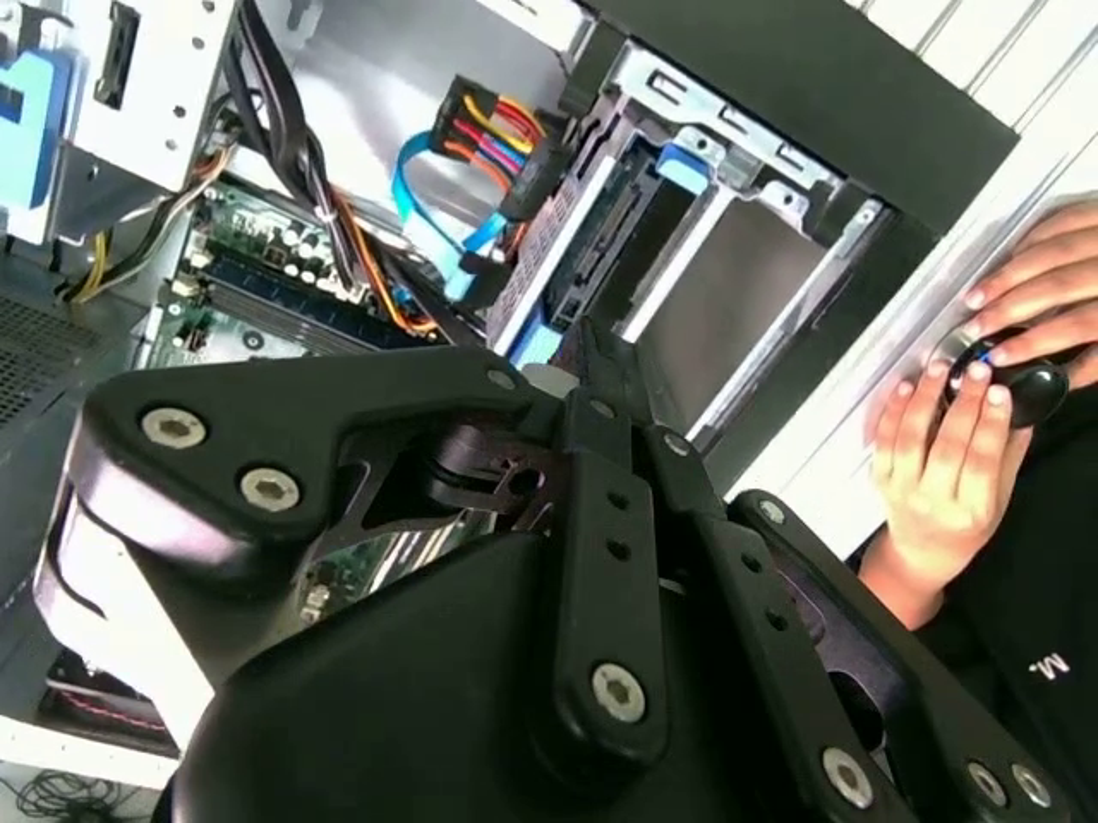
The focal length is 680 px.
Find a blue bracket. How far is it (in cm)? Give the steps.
Position in the image: (40, 76)
Endpoints: (36, 52), (36, 206)
Span in pixels = 206 − 52 = 154 px
True span ≈ 4.3 cm
Distance from the camera = focal length × true span ÷ span in pixels = 680 × 4.3 ÷ 154 = 19.0 cm
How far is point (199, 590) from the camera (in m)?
0.070
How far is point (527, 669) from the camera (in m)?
0.069
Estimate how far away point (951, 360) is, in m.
0.435
